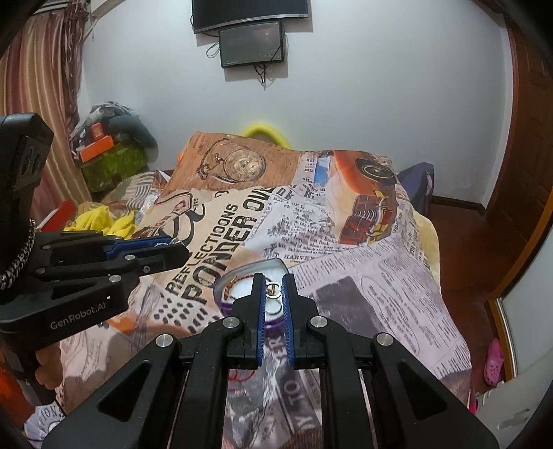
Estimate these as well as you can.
Q: Give the 3D distance separating pixel (313, 72) and pixel (345, 265). [cm] Roughly is fine.
A: 126 centimeters
Q: How far is pixel (297, 282) away from pixel (229, 223) (cm)? Roughly is fine.
A: 17 centimeters
Q: Pixel (416, 196) is how far from pixel (142, 222) (cm)? Roughly is fine.
A: 141 centimeters
Q: which is nearer, pixel (229, 223) or pixel (297, 282)
A: pixel (297, 282)
Q: Could you estimate how far pixel (342, 204) is from the camera (cm)? Roughly is fine.
A: 49 centimeters
Q: I want the one farther from the camera, pixel (416, 196) or pixel (142, 222).
A: pixel (416, 196)
